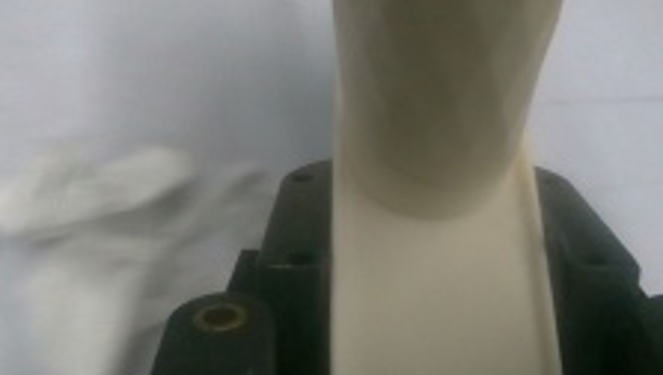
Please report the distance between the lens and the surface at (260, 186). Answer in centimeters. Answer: 14.8 cm
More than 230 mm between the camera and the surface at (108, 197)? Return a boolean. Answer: false
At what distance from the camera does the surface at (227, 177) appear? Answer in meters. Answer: 0.146 m
